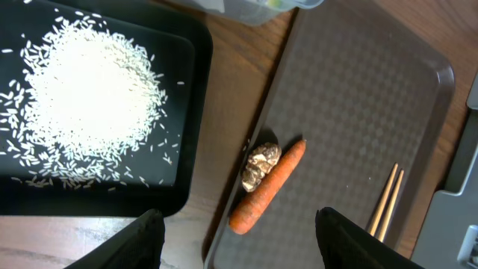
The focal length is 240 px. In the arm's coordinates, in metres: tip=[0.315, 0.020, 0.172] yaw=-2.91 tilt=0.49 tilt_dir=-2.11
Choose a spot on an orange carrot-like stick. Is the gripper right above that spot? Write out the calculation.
Orange carrot-like stick: pixel (248, 212)
Going straight down, the gripper lands at: (182, 149)
Error right in the picture: about 0.067 m
Error up in the picture: about -0.070 m
Picture right, in the arm's axes = (cos(yaw), sin(yaw)) = (cos(-2.91), sin(-2.91)) = (-0.973, -0.230)
Picture up, in the arm's axes = (-sin(yaw), cos(yaw)) = (0.230, -0.973)
Move = error right * picture right + error up * picture up = 0.067 * (-0.973, -0.230) + (-0.070) * (0.230, -0.973) = (-0.081, 0.053) m
Target = tip + move = (0.315, 0.020) + (-0.081, 0.053) = (0.234, 0.073) m
Length of the move = sqrt((-0.081)^2 + 0.053^2) = 0.097 m
Lined up (within 0.02 m)? 0.097 >= 0.02, so no
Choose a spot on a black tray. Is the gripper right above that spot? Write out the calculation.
Black tray: pixel (173, 36)
Going straight down, the gripper lands at: (182, 149)
Error right in the picture: about -0.006 m
Error up in the picture: about 0.117 m
Picture right, in the arm's axes = (cos(yaw), sin(yaw)) = (cos(-2.91), sin(-2.91)) = (-0.973, -0.230)
Picture up, in the arm's axes = (-sin(yaw), cos(yaw)) = (0.230, -0.973)
Move = error right * picture right + error up * picture up = -0.006 * (-0.973, -0.230) + 0.117 * (0.230, -0.973) = (0.033, -0.112) m
Target = tip + move = (0.315, 0.020) + (0.033, -0.112) = (0.348, -0.092) m
Length of the move = sqrt(0.033^2 + (-0.112)^2) = 0.117 m
Lined up (within 0.02 m)? 0.117 >= 0.02, so no
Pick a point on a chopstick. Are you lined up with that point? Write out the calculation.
Chopstick: pixel (379, 213)
Going straight down, the gripper lands at: (182, 149)
Error right in the picture: about 0.294 m
Error up in the picture: about -0.114 m
Picture right, in the arm's axes = (cos(yaw), sin(yaw)) = (cos(-2.91), sin(-2.91)) = (-0.973, -0.230)
Picture up, in the arm's axes = (-sin(yaw), cos(yaw)) = (0.230, -0.973)
Move = error right * picture right + error up * picture up = 0.294 * (-0.973, -0.230) + (-0.114) * (0.230, -0.973) = (-0.312, 0.043) m
Target = tip + move = (0.315, 0.020) + (-0.312, 0.043) = (0.003, 0.063) m
Length of the move = sqrt((-0.312)^2 + 0.043^2) = 0.315 m
Lined up (within 0.02 m)? 0.315 >= 0.02, so no
